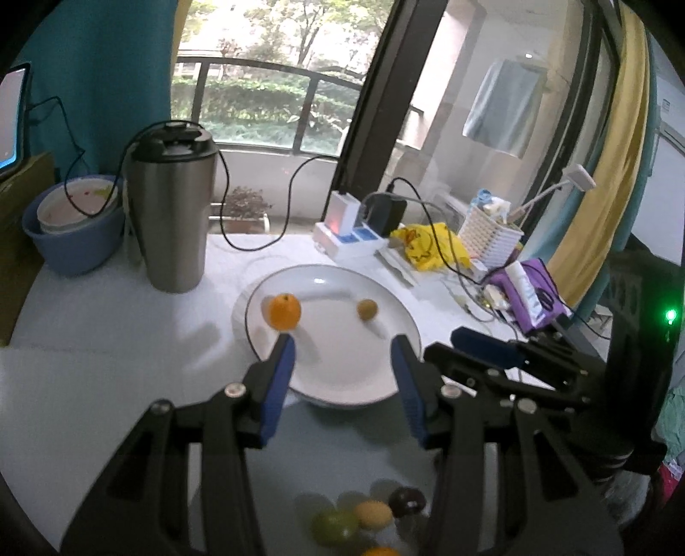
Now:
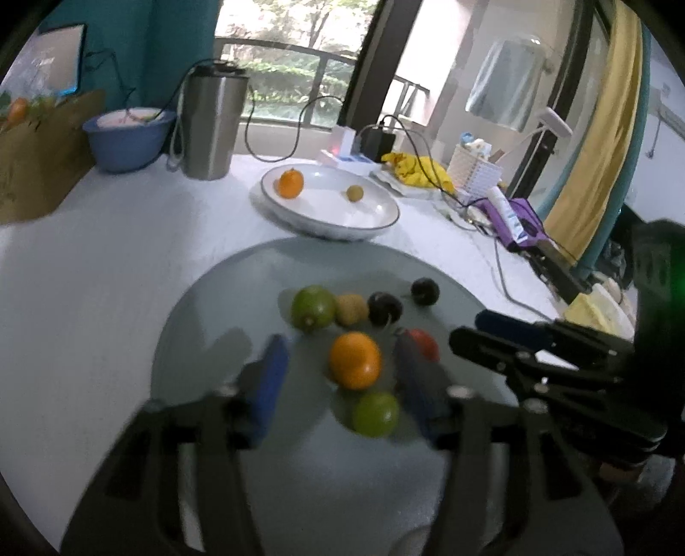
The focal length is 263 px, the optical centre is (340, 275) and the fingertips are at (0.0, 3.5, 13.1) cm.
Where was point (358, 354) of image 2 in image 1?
out of view
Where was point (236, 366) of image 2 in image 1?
out of view
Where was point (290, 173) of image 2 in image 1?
[285, 302]
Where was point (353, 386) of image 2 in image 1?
out of view
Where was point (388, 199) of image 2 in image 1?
[404, 314]
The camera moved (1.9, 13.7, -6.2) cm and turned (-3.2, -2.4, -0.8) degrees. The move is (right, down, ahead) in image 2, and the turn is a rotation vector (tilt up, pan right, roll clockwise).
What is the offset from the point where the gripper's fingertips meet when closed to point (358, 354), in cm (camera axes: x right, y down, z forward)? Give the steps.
Same point in image 1: out of view, so can't triangulate
Depth: about 14.9 cm
Right of the camera = (x - centre x) * depth / focal length = (358 - 340) * 14.9 / 263 = 1.0 cm
Down from the camera = (y - centre y) * depth / focal length = (354 - 275) * 14.9 / 263 = 4.5 cm
From the fingertips = (right, down, depth) - fingertips = (1.0, 4.5, 14.9) - (0.0, 3.5, 13.1) = (1.0, 1.0, 1.8) cm
Between the fingers? maybe
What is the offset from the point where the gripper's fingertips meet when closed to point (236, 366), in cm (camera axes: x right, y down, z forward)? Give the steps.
Same point in image 1: out of view, so can't triangulate
Depth: about 14.8 cm
Right of the camera: about -6.5 cm
Down from the camera: about 5.7 cm
From the fingertips = (right, down, depth) - fingertips = (-6.5, 5.7, 14.8) - (0.0, 3.5, 13.1) = (-6.5, 2.2, 1.7) cm
Between the fingers? no
